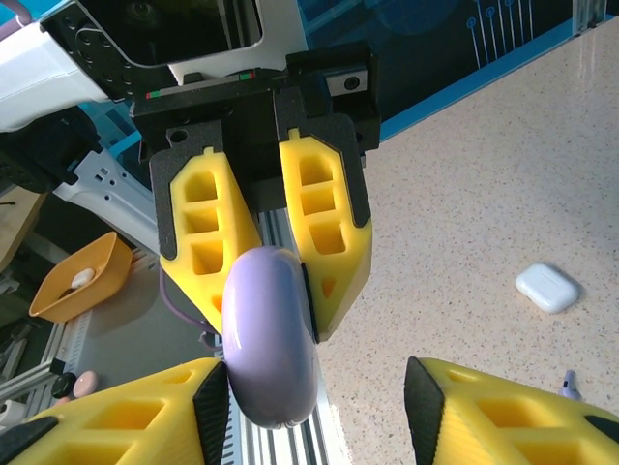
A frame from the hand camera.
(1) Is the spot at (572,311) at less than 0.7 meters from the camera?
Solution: yes
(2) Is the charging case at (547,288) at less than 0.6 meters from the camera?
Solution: yes
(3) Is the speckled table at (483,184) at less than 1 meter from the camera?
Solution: yes
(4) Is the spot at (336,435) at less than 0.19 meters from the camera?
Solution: no
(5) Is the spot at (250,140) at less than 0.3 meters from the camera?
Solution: yes
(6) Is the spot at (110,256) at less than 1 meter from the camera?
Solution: yes
